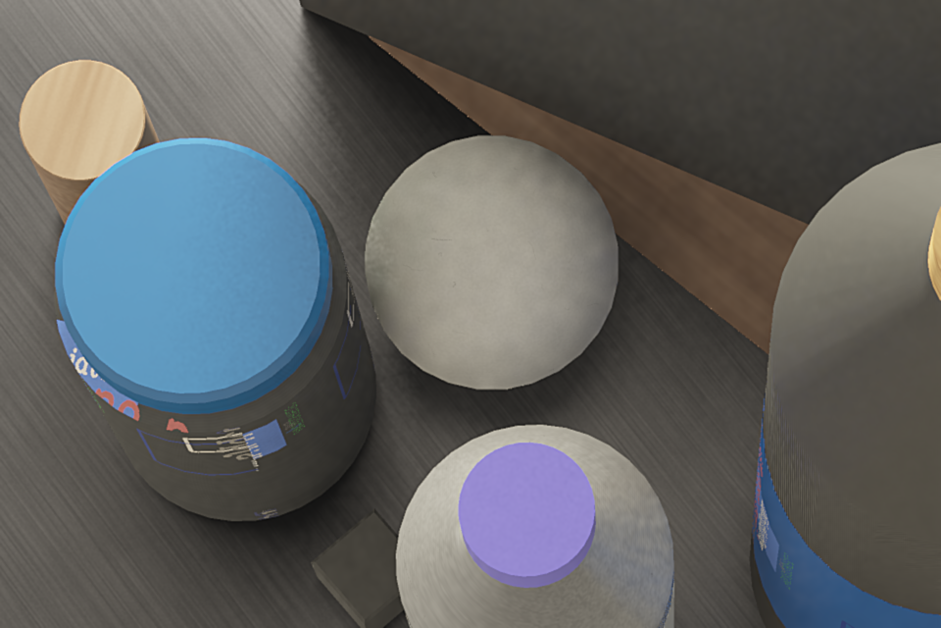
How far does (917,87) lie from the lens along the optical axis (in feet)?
3.12

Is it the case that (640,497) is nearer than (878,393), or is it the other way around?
(878,393)

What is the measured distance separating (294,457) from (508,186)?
0.289 feet

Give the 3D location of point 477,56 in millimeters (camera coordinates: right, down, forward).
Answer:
(2, -69, 1088)

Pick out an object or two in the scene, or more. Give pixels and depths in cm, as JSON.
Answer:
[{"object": "bottle", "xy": [536, 538], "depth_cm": 88.6}, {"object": "block", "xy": [364, 572], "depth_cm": 105.7}]

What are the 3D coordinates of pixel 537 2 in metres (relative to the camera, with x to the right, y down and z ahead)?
(0.017, -0.078, 1.020)

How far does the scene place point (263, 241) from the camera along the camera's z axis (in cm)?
96.8

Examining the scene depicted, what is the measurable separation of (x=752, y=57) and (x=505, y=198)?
0.09 m

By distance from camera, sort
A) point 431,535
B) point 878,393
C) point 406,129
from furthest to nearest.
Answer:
1. point 406,129
2. point 431,535
3. point 878,393

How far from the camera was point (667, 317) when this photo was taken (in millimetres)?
1093

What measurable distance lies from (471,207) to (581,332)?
0.148 ft

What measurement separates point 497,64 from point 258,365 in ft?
0.53

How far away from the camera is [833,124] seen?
100.5 centimetres

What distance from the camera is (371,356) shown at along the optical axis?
3.512 feet

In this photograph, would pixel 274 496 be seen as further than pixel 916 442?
Yes

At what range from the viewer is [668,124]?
3.503 feet

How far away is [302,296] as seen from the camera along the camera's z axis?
0.96 m

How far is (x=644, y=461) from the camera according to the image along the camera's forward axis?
1083mm
